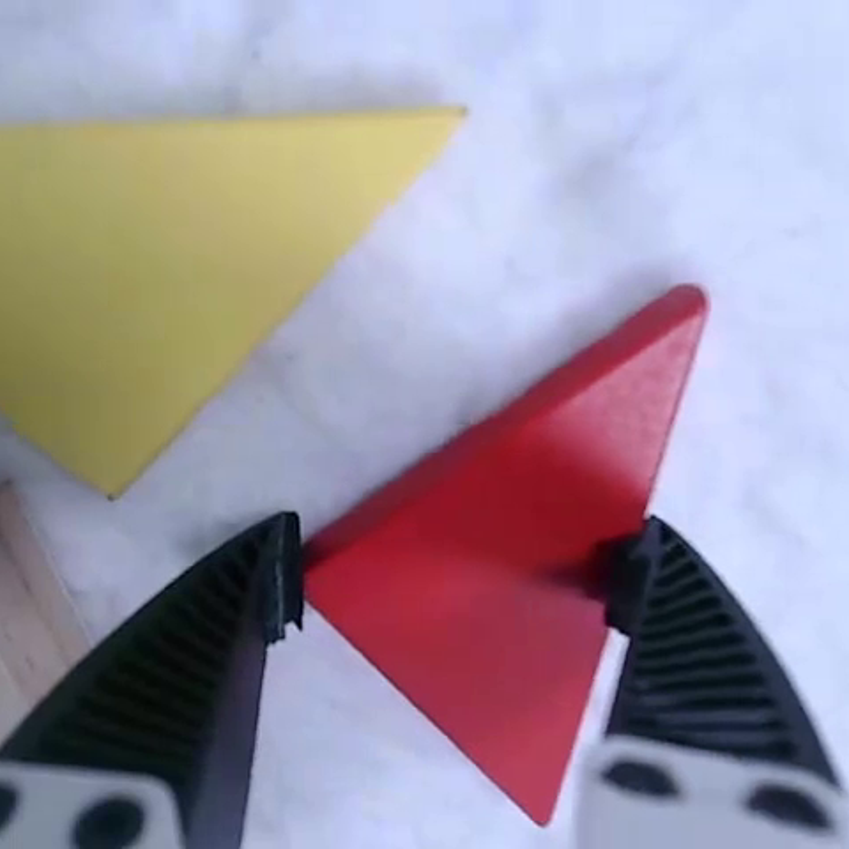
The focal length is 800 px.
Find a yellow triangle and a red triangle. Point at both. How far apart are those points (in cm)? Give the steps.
Yellow triangle: at (89, 273), depth: about 10.3 cm
Red triangle: at (430, 575), depth: about 11.7 cm
Difference across the image: about 6.1 cm
Depth difference = 11.7 - 10.3 = 1.4 cm
Distance = sqrt(difference across the image^2 + depth difference^2) = sqrt(6.1^2 + 1.4^2) = 6.3 cm
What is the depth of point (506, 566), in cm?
11.7
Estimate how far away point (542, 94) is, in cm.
9.6
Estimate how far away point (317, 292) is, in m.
0.107
